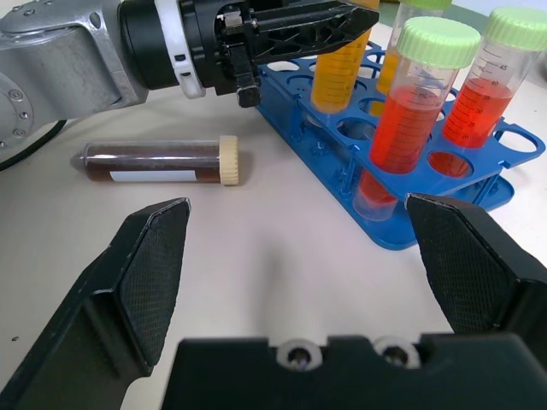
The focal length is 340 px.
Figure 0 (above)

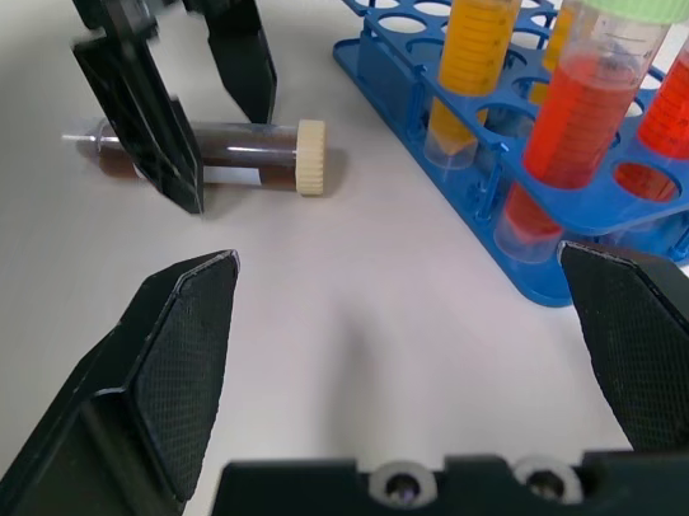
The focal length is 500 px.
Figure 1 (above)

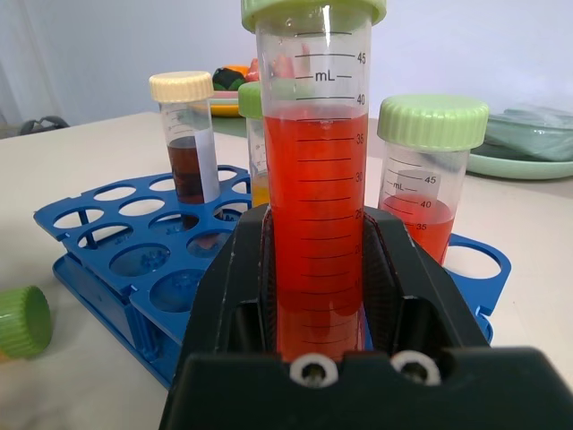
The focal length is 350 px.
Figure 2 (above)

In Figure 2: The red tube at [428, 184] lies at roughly four inches from the camera.
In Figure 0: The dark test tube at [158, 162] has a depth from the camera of nine inches.
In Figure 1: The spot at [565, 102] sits seven inches from the camera.
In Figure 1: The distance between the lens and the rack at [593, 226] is seven inches.
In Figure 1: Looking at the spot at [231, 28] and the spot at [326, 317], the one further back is the spot at [231, 28].
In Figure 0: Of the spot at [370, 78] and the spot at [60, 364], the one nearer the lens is the spot at [60, 364].
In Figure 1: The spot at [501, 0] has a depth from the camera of eight inches.
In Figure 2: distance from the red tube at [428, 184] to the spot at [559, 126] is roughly fourteen inches
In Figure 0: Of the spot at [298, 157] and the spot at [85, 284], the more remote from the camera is the spot at [298, 157].
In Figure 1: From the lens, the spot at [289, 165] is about nine inches away.
